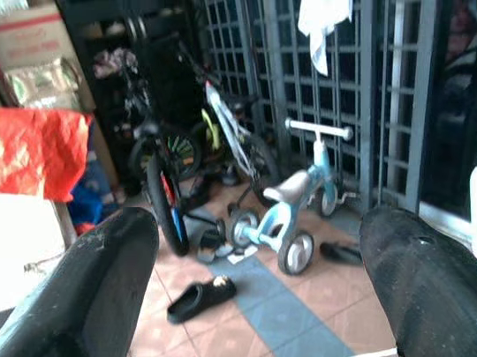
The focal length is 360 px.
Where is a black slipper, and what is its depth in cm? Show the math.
Pixel: (199, 297)
Edge pixels: (167, 313), (230, 281)
Size in the image = √((230 − 167)² + (313 − 281)²) = 71 px
Actual size ≈ 24.2 cm
Distance = focal length × actual size / size in the image = 360 × 24.2 / 71 = 122.7 cm
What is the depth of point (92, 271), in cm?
6.5
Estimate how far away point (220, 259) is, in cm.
147.2
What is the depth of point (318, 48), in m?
1.411
